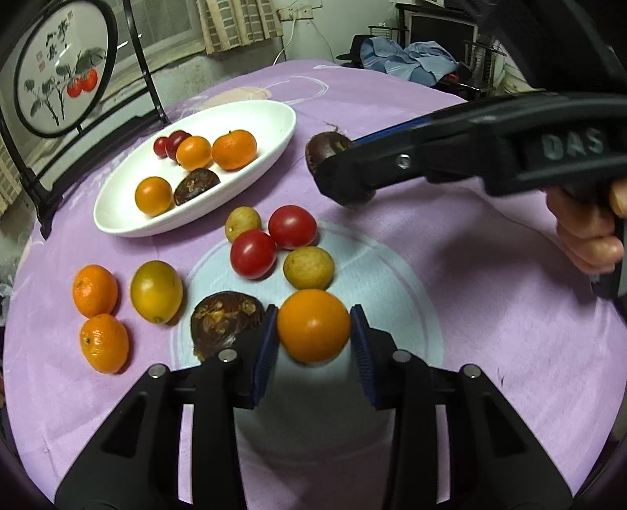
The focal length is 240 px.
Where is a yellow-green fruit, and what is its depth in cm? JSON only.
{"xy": [308, 268], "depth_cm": 12.9}
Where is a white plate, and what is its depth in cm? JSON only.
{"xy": [270, 121], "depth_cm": 26.6}
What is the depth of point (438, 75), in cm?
67.1
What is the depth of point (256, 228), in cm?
16.0
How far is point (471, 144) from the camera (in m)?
0.044
